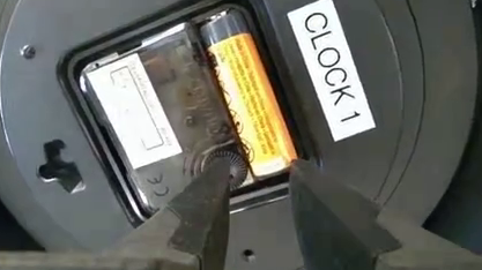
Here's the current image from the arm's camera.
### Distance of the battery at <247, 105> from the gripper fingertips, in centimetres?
2.1 cm

